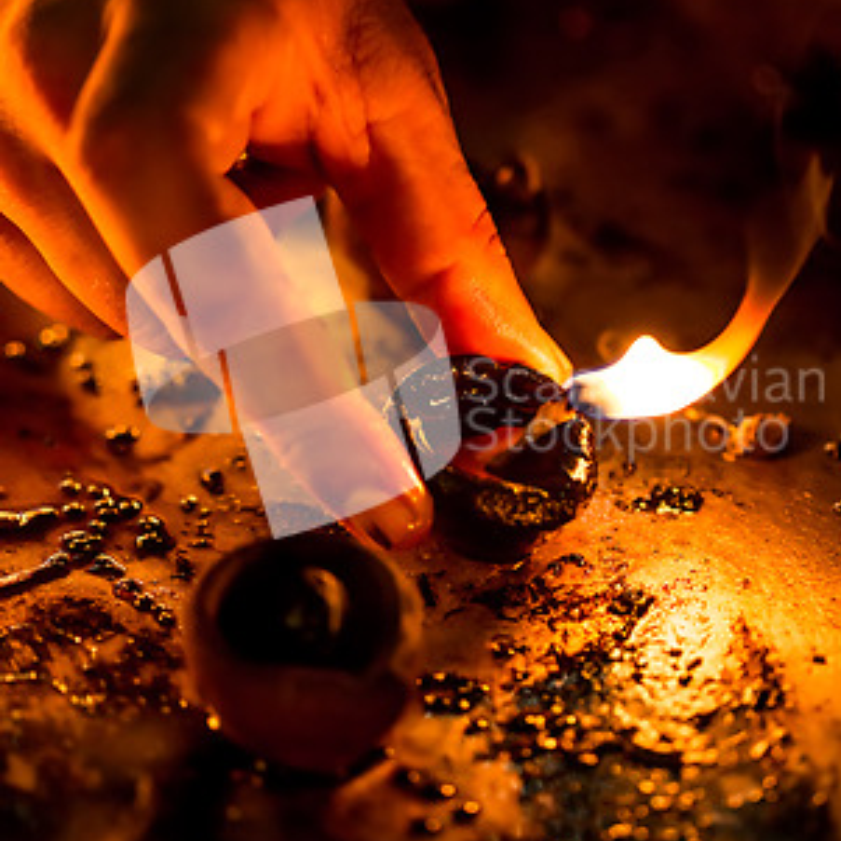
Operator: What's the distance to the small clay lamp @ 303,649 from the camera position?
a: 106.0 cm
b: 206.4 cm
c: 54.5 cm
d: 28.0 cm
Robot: d
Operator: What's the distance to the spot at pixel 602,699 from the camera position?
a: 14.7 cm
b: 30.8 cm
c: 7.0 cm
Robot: b
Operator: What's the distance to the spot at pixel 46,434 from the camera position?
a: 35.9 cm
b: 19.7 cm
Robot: a
